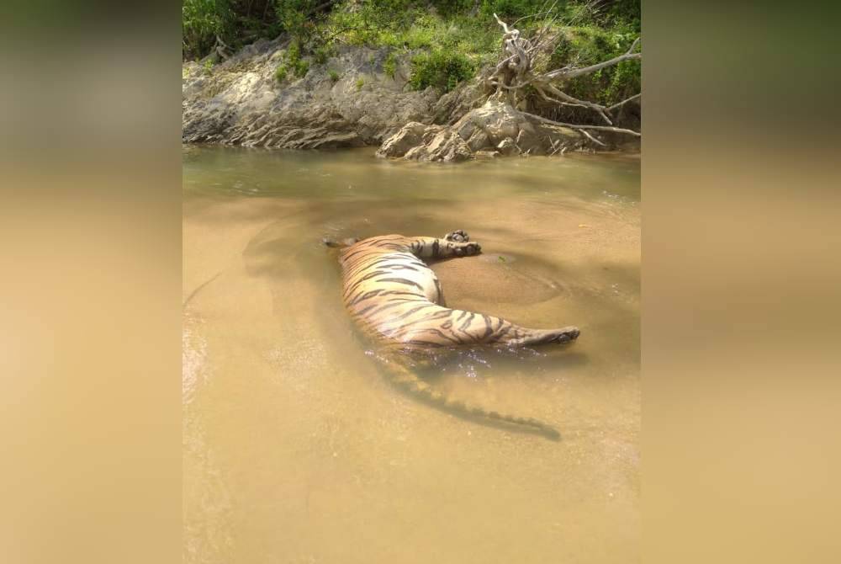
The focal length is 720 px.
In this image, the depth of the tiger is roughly 4.7 metres.
